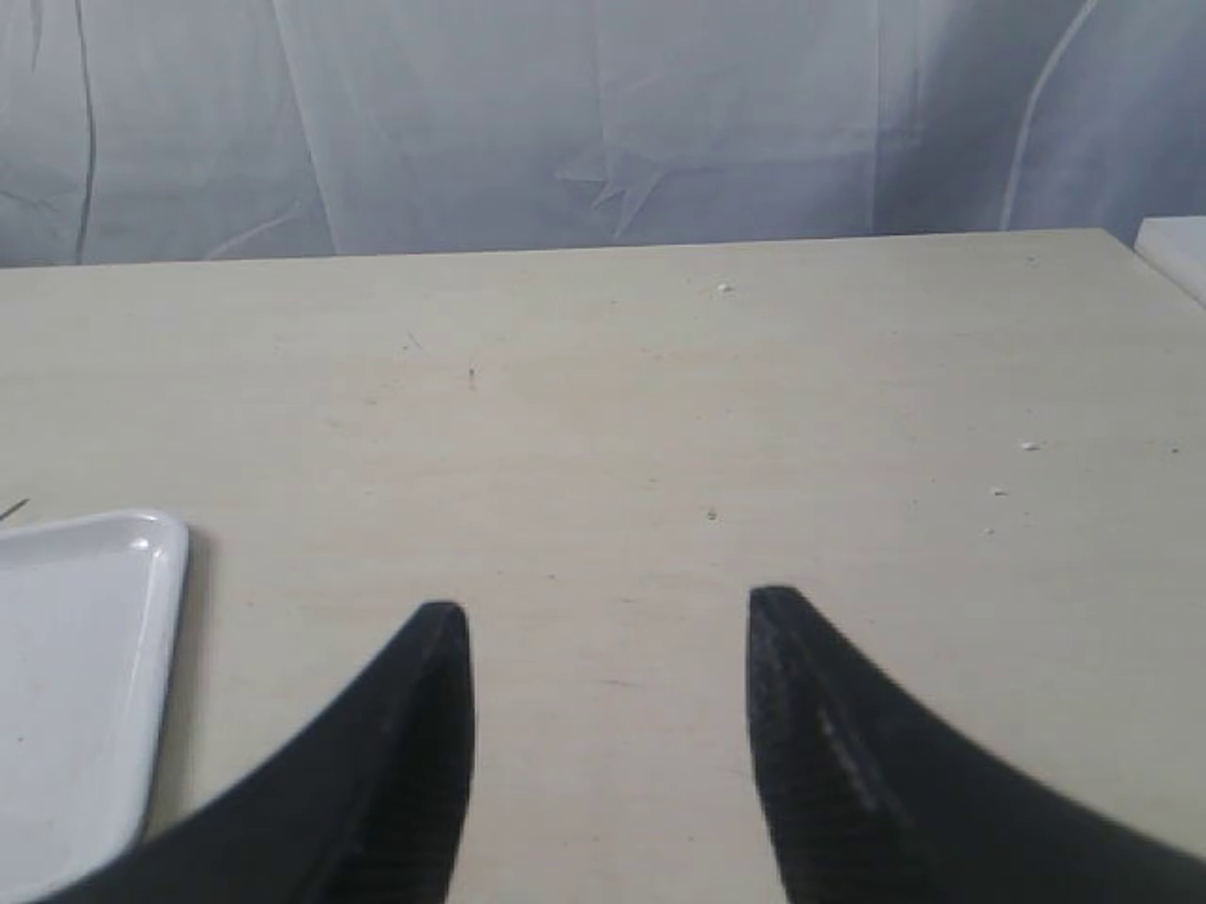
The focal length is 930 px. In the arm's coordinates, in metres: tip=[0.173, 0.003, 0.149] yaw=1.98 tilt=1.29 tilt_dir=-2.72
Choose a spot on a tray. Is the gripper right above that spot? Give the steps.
Tray: pixel (114, 624)
Going straight down, the gripper lands: below the picture
Gap right in the picture: about -0.195 m
Gap up in the picture: about 0.174 m
Picture right, in the arm's axes = (cos(yaw), sin(yaw)) = (cos(1.98), sin(1.98)) = (-0.398, 0.917)
Picture up, in the arm's axes = (-sin(yaw), cos(yaw)) = (-0.917, -0.398)
Move = gap right * picture right + gap up * picture up = -0.195 * (-0.398, 0.917) + 0.174 * (-0.917, -0.398) = (-0.082, -0.248) m
Target = tip + move = (0.173, 0.003) + (-0.082, -0.248) = (0.091, -0.245) m
Length of the move = sqrt((-0.082)^2 + (-0.248)^2) = 0.261 m
Lined up (within 0.02 m)? 0.261 >= 0.02, so no
